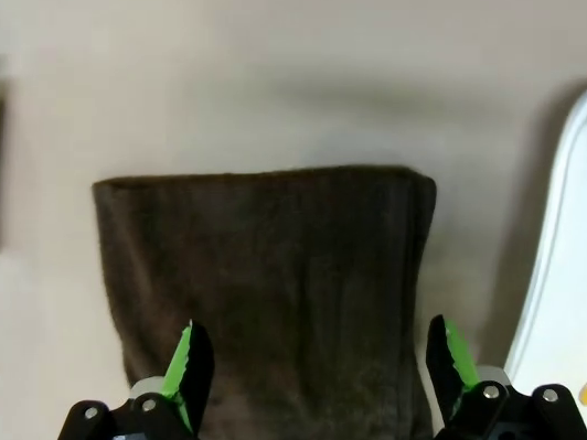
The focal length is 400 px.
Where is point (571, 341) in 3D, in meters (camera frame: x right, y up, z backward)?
(0.143, -0.064, -0.166)

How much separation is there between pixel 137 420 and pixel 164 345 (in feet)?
0.379

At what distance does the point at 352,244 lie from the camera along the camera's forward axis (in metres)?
0.165

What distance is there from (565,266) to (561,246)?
11mm

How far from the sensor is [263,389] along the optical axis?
0.187 m

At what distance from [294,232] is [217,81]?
0.077 m

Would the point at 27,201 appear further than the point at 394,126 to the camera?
Yes

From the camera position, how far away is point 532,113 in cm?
15.1

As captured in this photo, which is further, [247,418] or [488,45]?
[247,418]

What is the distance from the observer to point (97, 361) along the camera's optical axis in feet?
0.708

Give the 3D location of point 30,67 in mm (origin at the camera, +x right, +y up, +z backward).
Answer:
(-156, 89, -189)

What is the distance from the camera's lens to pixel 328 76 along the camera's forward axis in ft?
0.541

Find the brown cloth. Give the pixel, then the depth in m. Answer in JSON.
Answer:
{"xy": [271, 271], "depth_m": 0.176}

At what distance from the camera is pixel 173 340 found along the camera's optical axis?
0.192 metres

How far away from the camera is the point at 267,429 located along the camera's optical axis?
19.0 centimetres

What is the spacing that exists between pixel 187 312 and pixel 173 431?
0.373 feet

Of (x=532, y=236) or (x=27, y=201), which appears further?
(x=27, y=201)

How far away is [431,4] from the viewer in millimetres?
150
